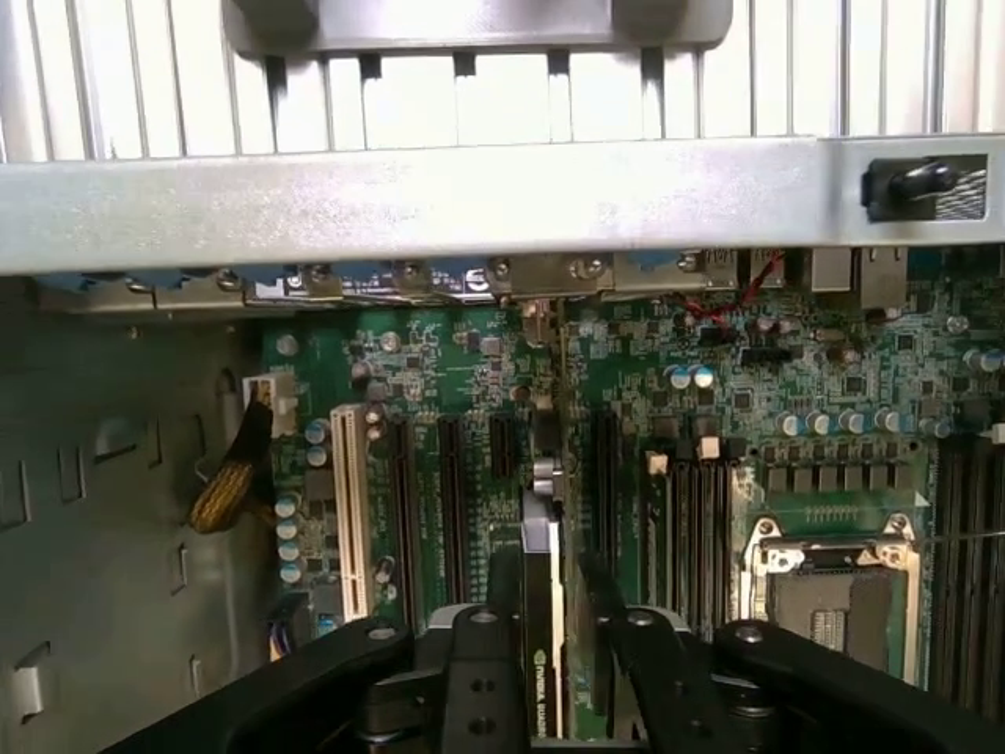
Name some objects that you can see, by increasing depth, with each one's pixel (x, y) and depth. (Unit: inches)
black cable bundle: [242, 481]; 7.4 in
white expansion slot: [347, 426]; 9.4 in
red wire: [716, 314]; 9.5 in
black RAM slot: [402, 472]; 9.7 in
black RAM slot: [501, 429]; 9.7 in
black RAM slot: [454, 503]; 9.8 in
black RAM slot: [605, 429]; 9.8 in
black RAM slot: [699, 498]; 9.9 in
green motherboard: [774, 454]; 9.9 in
black RAM slot: [654, 490]; 9.9 in
black RAM slot: [646, 530]; 10.1 in
black RAM slot: [968, 621]; 10.2 in

